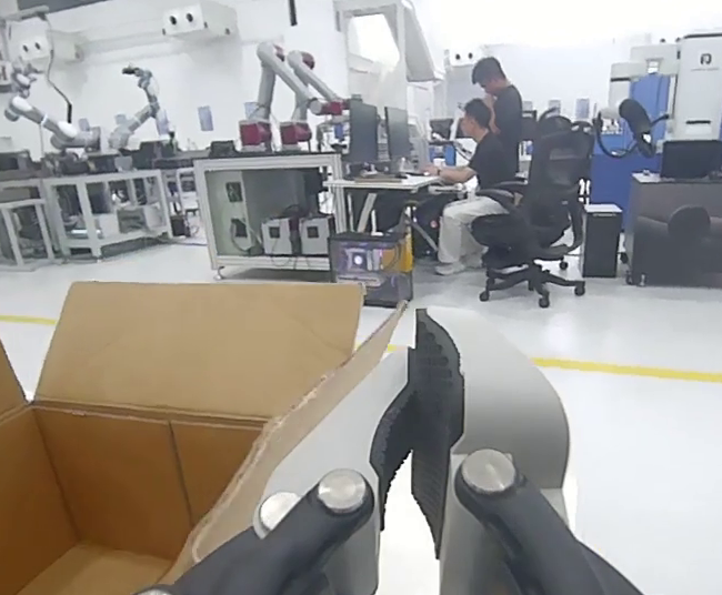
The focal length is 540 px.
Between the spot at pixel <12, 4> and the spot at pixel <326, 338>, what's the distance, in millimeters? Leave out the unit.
8174
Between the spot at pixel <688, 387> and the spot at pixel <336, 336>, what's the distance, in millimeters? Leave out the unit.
1855
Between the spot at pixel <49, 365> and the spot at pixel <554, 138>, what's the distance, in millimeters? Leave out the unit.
2990
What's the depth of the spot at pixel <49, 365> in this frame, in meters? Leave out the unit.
0.51
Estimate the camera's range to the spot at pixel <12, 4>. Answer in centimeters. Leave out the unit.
671
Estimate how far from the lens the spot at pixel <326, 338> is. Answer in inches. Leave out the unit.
17
